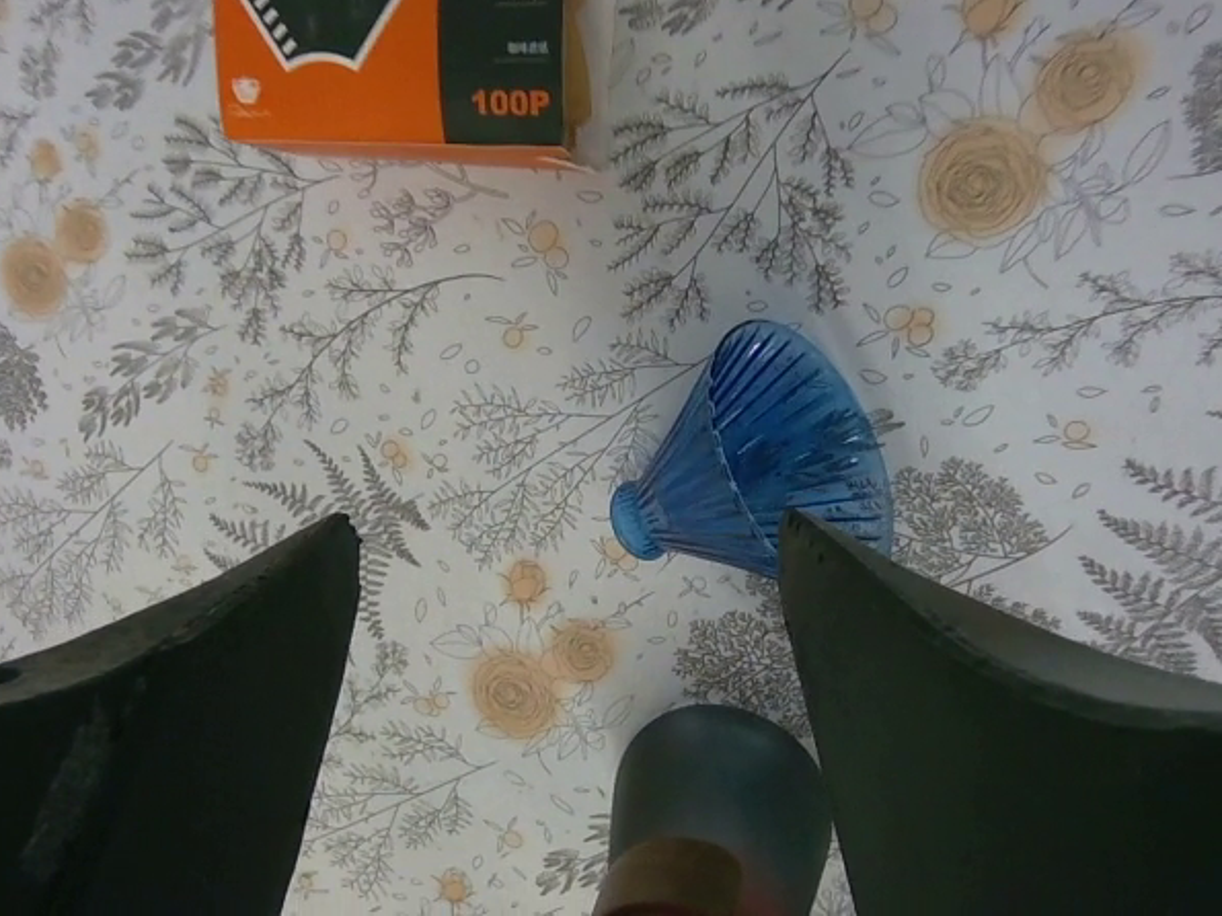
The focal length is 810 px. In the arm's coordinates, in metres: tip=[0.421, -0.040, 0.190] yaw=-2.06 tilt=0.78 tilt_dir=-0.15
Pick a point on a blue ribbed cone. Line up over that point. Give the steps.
Blue ribbed cone: pixel (773, 438)
Spot straight below the gripper: (708, 418)
Gap right in the image ≈ 0.025 m
Gap up in the image ≈ -0.007 m
Image right, in the arm's axes = (cos(yaw), sin(yaw)) = (cos(-2.06), sin(-2.06)) = (-0.470, -0.883)
Image up, in the arm's axes = (-sin(yaw), cos(yaw)) = (0.883, -0.470)
Move = gap right × image right + gap up × image up = 0.025 × (-0.470, -0.883) + (-0.007) × (0.883, -0.470) = (-0.018, -0.019) m
New position = tip + move = (0.421, -0.040) + (-0.018, -0.019) = (0.403, -0.059) m
Distance to move = √((-0.018)² + (-0.019)²) = 0.026 m
Lined up already (within 0.02 m)? 0.026 ≥ 0.02, so no
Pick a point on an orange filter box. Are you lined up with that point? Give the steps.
Orange filter box: pixel (403, 44)
Spot straight below the gripper: (708, 418)
Gap right in the image ≈ -0.088 m
Gap up in the image ≈ 0.127 m
Image right, in the arm's axes = (cos(yaw), sin(yaw)) = (cos(-2.06), sin(-2.06)) = (-0.470, -0.883)
Image up, in the arm's axes = (-sin(yaw), cos(yaw)) = (0.883, -0.470)
Move = gap right × image right + gap up × image up = -0.088 × (-0.470, -0.883) + 0.127 × (0.883, -0.470) = (0.154, 0.018) m
New position = tip + move = (0.421, -0.040) + (0.154, 0.018) = (0.575, -0.022) m
Distance to move = √(0.154² + 0.018²) = 0.155 m
Lined up (within 0.02 m)? 0.155 ≥ 0.02, so no
